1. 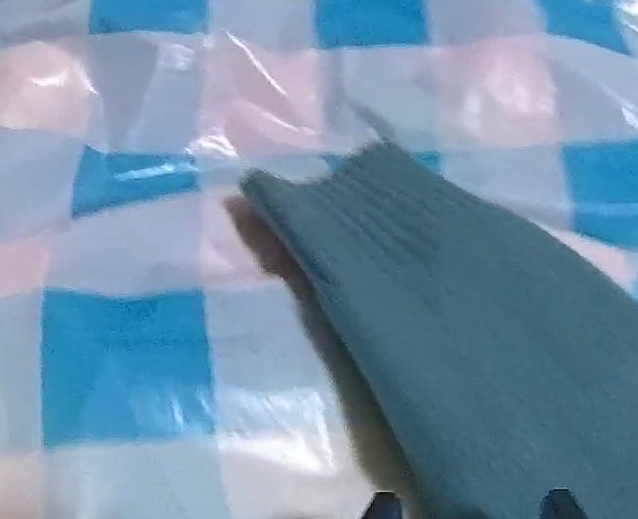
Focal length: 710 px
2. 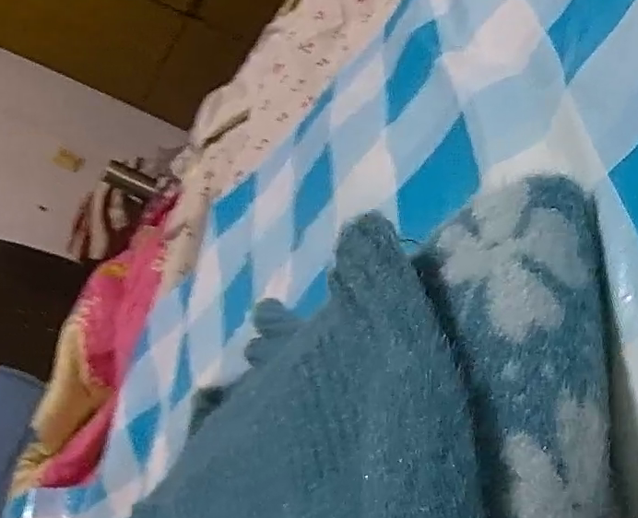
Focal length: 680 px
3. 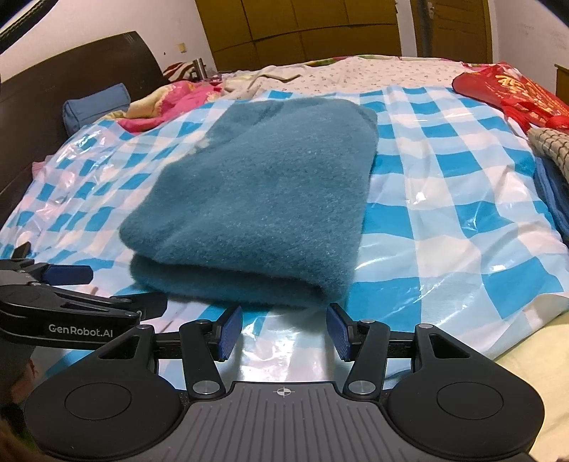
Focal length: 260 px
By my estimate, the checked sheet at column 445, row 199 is 24.8cm from the camera.
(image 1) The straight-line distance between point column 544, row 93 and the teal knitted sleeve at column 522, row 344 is 14.8cm.
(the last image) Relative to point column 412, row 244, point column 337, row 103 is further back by 8.8cm.
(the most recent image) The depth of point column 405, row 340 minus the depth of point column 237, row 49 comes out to -182.3cm.
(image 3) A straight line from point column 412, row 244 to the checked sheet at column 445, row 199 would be 8.5cm long.
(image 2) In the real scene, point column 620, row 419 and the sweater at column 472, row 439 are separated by 4.5cm, point to point.
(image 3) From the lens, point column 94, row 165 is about 59.4cm away.
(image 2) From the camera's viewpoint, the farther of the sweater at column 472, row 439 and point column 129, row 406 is point column 129, row 406.
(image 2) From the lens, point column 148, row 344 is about 70.0cm away.
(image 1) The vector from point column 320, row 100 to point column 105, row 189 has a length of 10.7cm.
